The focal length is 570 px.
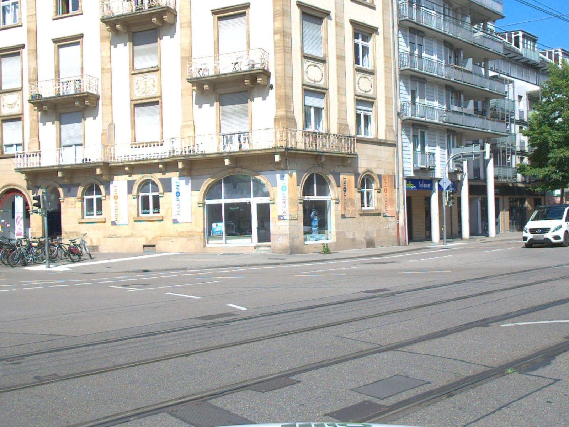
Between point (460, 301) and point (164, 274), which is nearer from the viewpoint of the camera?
point (460, 301)

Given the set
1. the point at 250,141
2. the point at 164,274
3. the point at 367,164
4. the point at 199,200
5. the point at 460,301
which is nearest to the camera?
the point at 460,301

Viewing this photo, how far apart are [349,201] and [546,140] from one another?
25130mm

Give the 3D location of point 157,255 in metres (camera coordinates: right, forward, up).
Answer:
(-6.22, 28.24, -1.94)

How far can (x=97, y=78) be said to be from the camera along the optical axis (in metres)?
31.2

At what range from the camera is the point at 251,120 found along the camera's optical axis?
27679 mm

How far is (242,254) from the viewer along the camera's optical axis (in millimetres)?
27009

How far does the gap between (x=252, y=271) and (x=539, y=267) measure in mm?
9057

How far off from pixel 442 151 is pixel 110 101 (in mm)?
20437

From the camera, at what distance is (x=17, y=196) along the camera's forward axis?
111 feet

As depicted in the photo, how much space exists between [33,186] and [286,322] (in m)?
28.2

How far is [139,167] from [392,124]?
46.4ft

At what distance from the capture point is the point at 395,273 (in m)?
16.1

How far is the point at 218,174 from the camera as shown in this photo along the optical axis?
28288 mm

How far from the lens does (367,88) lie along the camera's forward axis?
3123 centimetres

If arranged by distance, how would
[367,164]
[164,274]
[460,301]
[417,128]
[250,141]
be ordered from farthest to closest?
[417,128] > [367,164] > [250,141] > [164,274] > [460,301]

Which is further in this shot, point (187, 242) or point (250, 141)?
point (187, 242)

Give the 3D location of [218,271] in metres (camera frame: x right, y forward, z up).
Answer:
(-2.32, 20.17, -1.94)

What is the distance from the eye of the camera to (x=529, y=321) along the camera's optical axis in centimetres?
791

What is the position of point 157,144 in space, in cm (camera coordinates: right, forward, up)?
(-647, 2933, 333)

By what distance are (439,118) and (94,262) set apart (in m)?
22.0

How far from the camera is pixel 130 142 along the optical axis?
99.9 ft

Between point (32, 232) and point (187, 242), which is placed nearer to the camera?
point (187, 242)
